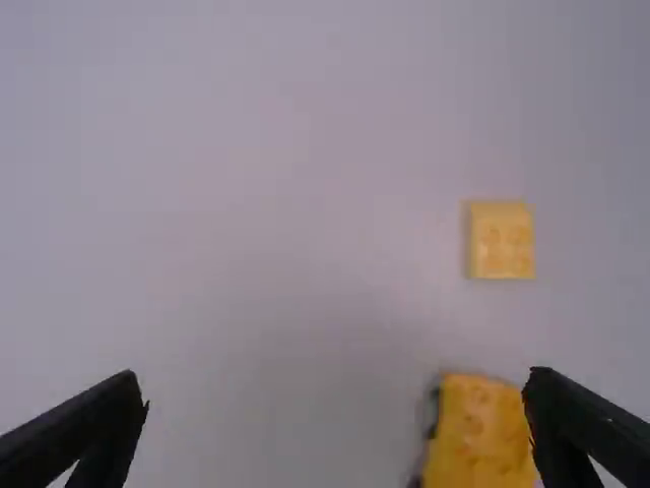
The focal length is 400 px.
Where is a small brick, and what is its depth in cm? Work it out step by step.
Pixel: (502, 240)
Endpoints: (499, 200), (499, 279)
Span in the image = 279 - 200 = 79 px
Actual span ≈ 4.8 cm
Depth = focal length * actual span / span in the image = 400 * 4.8 / 79 = 24.3 cm
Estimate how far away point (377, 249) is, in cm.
24.2
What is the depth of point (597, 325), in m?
0.226
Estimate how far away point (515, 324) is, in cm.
23.0
